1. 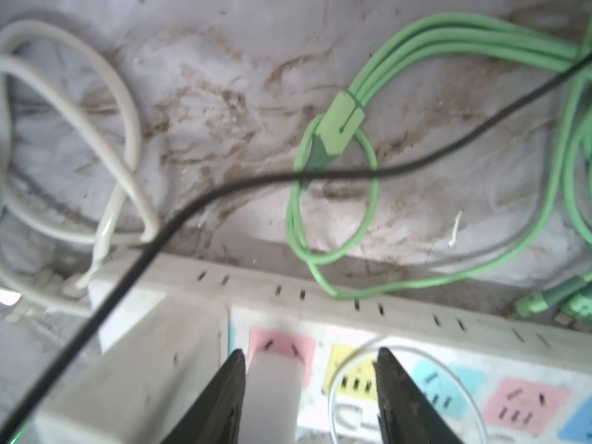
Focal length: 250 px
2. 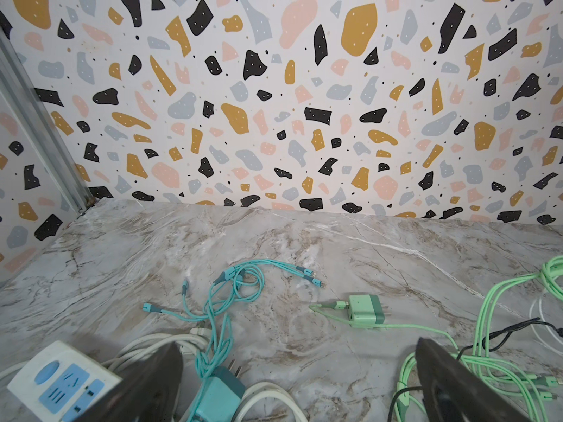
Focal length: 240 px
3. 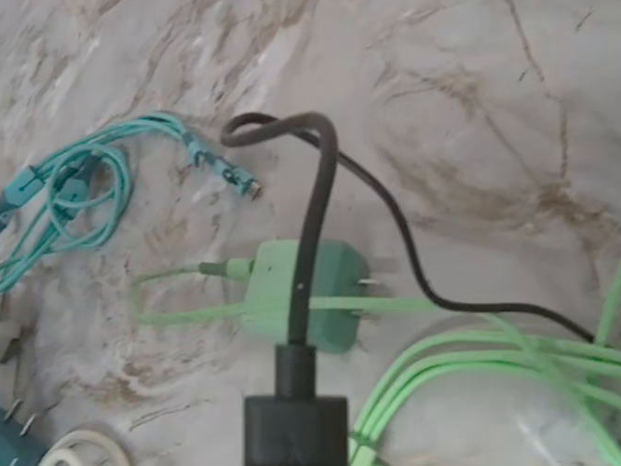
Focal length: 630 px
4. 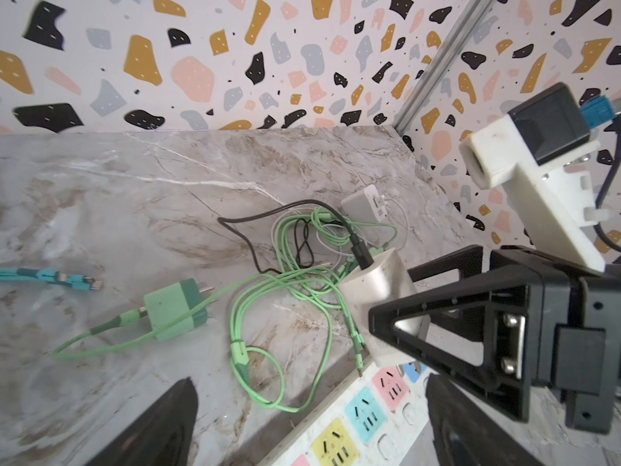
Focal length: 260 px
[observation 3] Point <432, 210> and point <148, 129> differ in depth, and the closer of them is point <432, 210>.
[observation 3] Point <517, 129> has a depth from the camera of 264mm.
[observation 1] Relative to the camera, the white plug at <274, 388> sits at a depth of 113mm.
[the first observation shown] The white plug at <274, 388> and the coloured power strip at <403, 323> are 68mm apart.
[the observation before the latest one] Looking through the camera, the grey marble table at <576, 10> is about 272mm away.
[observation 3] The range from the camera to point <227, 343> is 304mm.
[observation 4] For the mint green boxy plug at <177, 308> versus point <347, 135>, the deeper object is point <347, 135>.
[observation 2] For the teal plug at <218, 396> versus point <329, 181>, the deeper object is point <329, 181>.
